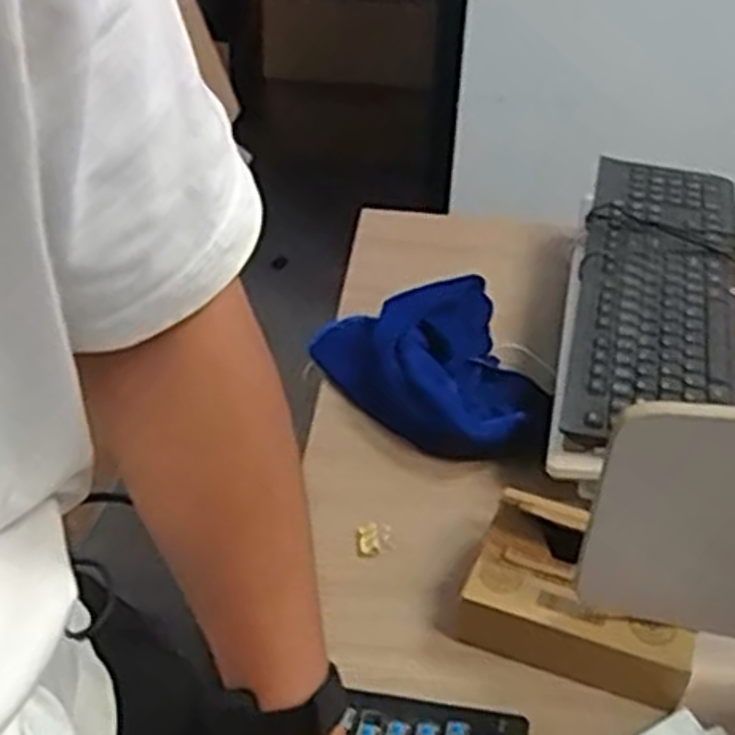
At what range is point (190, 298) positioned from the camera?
0.39 meters

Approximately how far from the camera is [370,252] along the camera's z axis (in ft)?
3.62

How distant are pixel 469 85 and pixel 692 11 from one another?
450 millimetres

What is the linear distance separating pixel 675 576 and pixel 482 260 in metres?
0.50

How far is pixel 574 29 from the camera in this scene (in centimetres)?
178.3

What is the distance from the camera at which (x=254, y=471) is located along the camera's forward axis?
1.358ft

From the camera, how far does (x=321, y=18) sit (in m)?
2.46

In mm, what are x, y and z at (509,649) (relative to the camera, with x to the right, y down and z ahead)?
(103, 202, 686)

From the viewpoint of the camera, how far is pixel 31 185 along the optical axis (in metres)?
0.31

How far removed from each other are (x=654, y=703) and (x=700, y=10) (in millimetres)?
1409

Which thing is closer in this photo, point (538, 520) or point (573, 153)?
point (538, 520)

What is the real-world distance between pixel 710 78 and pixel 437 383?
126.7 centimetres

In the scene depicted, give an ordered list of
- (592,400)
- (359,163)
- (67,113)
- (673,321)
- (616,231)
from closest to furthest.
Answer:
(67,113) < (592,400) < (673,321) < (616,231) < (359,163)

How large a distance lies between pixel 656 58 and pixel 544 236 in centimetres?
86.9

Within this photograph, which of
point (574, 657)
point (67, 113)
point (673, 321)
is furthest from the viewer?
point (673, 321)

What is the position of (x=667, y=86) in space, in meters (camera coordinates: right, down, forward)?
(0.575, -0.537, 1.811)

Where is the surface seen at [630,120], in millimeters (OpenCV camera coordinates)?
(522, -489, 1877)

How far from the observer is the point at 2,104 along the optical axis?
29.4 centimetres

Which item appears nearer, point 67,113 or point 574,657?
point 67,113

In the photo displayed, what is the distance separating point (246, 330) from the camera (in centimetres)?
43.0

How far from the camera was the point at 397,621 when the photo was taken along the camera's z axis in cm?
73.0

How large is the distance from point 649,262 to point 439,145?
1.35m

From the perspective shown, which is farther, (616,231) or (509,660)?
(616,231)
